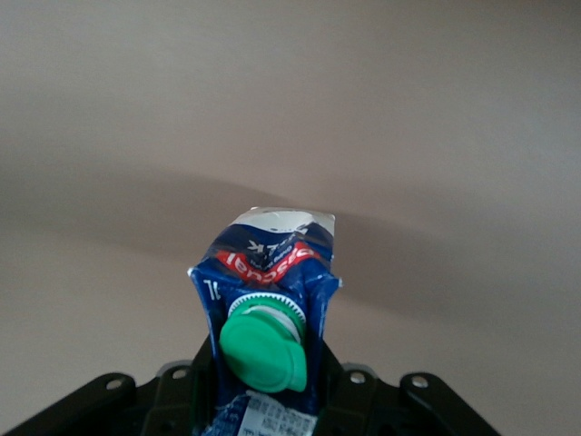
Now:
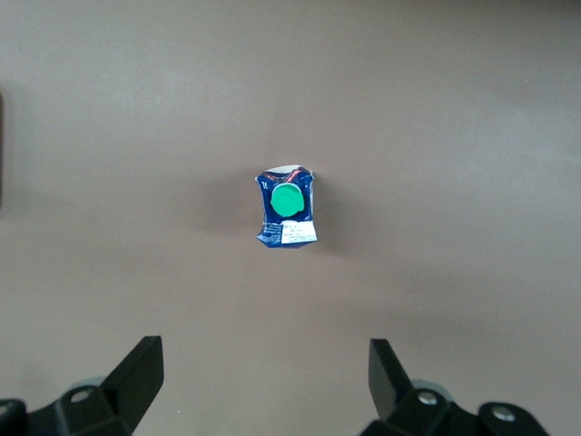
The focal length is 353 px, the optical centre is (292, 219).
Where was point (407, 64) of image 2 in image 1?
[554, 111]
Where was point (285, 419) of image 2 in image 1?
out of view
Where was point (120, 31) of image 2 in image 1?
[110, 35]
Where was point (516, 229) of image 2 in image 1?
out of view
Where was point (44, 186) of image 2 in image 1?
[10, 251]
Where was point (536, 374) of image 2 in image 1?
out of view
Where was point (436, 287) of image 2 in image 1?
[535, 409]
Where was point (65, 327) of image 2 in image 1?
hidden
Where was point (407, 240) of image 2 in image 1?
[506, 350]
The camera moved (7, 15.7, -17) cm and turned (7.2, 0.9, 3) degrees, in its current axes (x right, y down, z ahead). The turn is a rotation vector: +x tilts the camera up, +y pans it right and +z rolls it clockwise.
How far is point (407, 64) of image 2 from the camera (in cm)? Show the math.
Same point in image 1: (554, 111)
Lens distortion: small
With the camera's turn undone = (554, 111) rotated by (-7.2, -0.9, -3) degrees = (533, 146)
Parallax in x = 533 - 407 = 126 px
Pixels from centre = 533 - 292 = 241 px
Depth = (focal length * move right - pixels from centre * move ahead) / parallax = (353 * 7 - 241 * (-17)) / 126 = (2471 - (-4097)) / 126 = 6568 / 126 = 52.1 cm
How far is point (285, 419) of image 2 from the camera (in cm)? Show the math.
Same point in image 1: out of view, so can't triangulate
Estimated depth: about 61.2 cm
